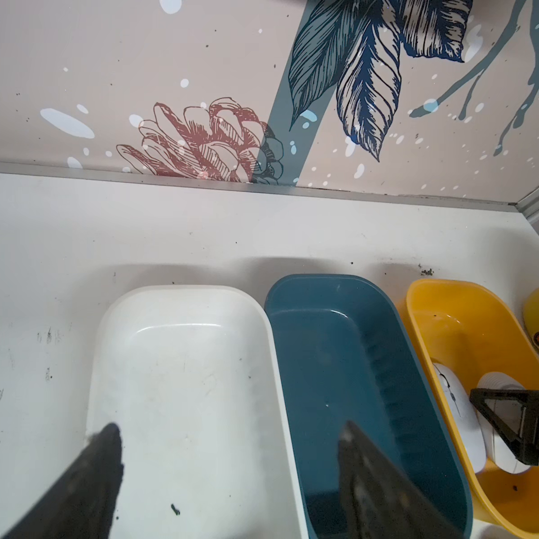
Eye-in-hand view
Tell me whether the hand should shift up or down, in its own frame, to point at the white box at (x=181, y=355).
Down.
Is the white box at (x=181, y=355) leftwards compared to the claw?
Yes.
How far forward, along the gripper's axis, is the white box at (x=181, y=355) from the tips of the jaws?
7.6 in.
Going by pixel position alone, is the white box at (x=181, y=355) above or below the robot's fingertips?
Above.
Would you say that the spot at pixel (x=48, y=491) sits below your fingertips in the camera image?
Yes.
